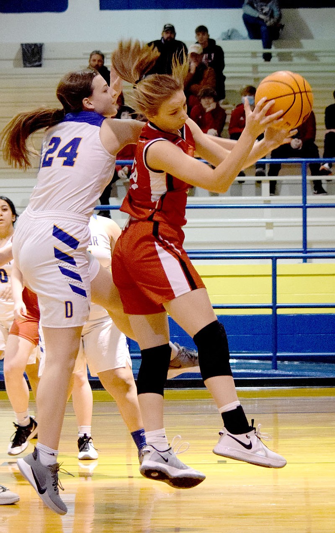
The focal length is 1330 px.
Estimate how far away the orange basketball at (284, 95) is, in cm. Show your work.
Opposite edges: (266, 76), (306, 120)
Actual size: about 23.1 cm
Apparent size = sqrt((306 - 266)^2 + (120 - 76)^2) = 59 px
Distance from the camera = focal length * actual size / apparent size = 1330 * 23.1 / 59 = 520.7 cm
